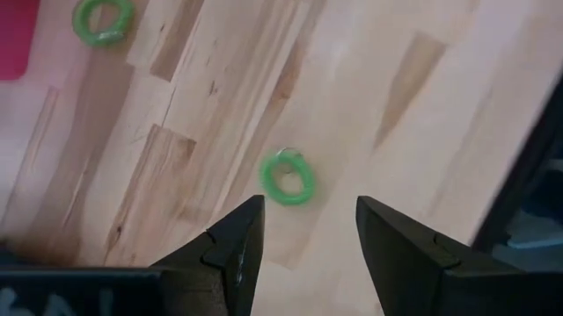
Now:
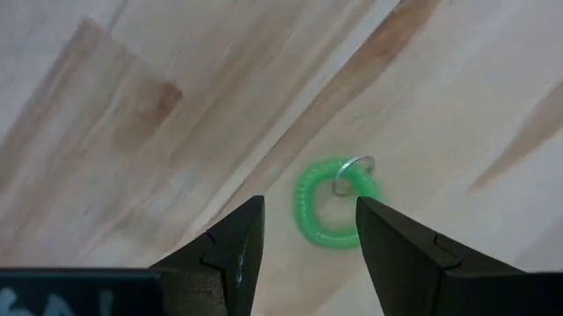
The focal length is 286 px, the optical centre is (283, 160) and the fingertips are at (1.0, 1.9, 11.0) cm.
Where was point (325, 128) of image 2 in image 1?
[266, 138]
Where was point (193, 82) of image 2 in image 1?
[199, 135]
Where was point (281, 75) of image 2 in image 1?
[237, 119]
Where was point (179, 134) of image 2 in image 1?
[198, 161]
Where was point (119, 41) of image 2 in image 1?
[167, 128]
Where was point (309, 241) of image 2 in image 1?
[279, 204]
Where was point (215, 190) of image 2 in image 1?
[221, 187]
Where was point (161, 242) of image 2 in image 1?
[201, 221]
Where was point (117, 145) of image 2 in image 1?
[173, 174]
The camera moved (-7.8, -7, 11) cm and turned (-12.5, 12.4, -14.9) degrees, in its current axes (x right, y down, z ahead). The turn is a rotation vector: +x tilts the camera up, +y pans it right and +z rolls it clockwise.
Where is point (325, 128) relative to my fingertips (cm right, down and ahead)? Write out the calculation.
Match in image 1: (266, 138)
Lens distortion: small
Corrected for the turn = (266, 138) rotated by (12.5, -12.4, 14.9) degrees = (216, 59)
Disparity in x = 216 − 325 = -109 px
Pixels from centre = 216 − 283 = -67 px
Depth = (focal length × move right − pixels from centre × move ahead) / disparity = (286 × (-7.8) − (-67) × 11) / (-109) = (-2230.8 − (-737)) / (-109) = -1493.8 / (-109) = 13.7 cm
Right of the camera = (x − centre x) × depth / focal length = (325 − 283) × 13.7 / 286 = 2.0 cm
Down from the camera = (y − centre y) × depth / focal length = (128 − 160) × 13.7 / 286 = -1.5 cm
From the fingertips = (right, down, depth) − fingertips = (2.0, -1.5, 13.7) − (1.0, 1.9, 11.0) = (1.0, -3.4, 2.7) cm
Would the fingertips close on that exact spot? no
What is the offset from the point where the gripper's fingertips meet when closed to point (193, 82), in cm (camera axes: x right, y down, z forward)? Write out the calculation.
Match in image 1: (199, 135)
Lens distortion: small
Corrected for the turn = (199, 135) rotated by (12.5, -12.4, 14.9) degrees = (139, 31)
Disparity in x = 139 − 193 = -54 px
Pixels from centre = 139 − 283 = -144 px
Depth = (focal length × move right − pixels from centre × move ahead) / disparity = (286 × (-7.8) − (-144) × 11) / (-54) = (-2230.8 − (-1584)) / (-54) = -646.8 / (-54) = 12.0 cm
Right of the camera = (x − centre x) × depth / focal length = (193 − 283) × 12.0 / 286 = -3.8 cm
Down from the camera = (y − centre y) × depth / focal length = (82 − 160) × 12.0 / 286 = -3.3 cm
From the fingertips = (right, down, depth) − fingertips = (-3.8, -3.3, 12.0) − (1.0, 1.9, 11.0) = (-4.8, -5.2, 1.0) cm
Would the fingertips close on that exact spot? no
